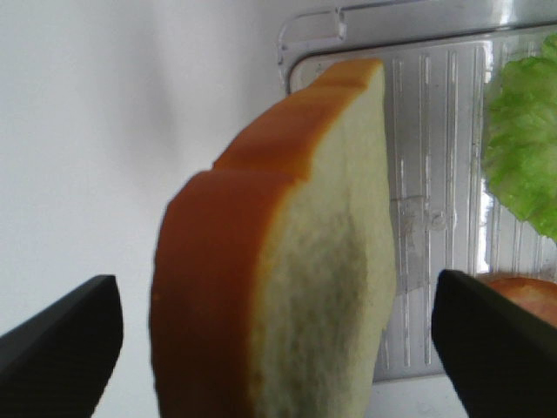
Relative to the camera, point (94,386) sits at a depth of 4.1 in.
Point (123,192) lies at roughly 7.7 in from the camera.
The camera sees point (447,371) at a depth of 4.5 in.
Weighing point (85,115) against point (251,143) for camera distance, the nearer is point (251,143).
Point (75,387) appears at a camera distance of 3.7 in.
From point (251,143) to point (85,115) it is 4.7 in.
